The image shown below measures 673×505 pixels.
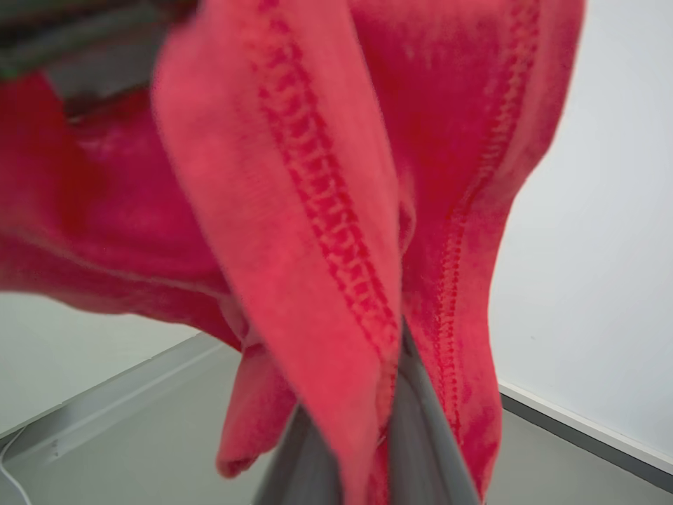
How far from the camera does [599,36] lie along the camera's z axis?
41.5cm

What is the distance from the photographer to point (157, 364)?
29.35 inches

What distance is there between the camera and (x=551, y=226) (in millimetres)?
532

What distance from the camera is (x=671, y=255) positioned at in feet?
1.361

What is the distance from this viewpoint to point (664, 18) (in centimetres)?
36.0

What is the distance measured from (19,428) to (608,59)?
107.7 centimetres

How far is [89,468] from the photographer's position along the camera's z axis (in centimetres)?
55.4

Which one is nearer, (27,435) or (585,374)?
(585,374)

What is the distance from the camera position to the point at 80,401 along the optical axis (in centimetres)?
65.3

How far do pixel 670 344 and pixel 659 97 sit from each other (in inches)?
13.99

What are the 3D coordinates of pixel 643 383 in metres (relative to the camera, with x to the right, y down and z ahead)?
(0.503, 0.213, 0.477)

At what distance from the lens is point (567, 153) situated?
484mm

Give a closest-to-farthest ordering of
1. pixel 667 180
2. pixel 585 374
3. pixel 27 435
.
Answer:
pixel 667 180, pixel 585 374, pixel 27 435

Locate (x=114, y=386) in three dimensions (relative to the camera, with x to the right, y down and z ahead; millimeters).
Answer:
(-437, 264, 689)

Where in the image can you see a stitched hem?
[320, 210]

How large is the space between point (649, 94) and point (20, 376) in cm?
102.1

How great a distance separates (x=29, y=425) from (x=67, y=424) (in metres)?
0.061

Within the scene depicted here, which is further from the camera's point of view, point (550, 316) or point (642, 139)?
point (550, 316)
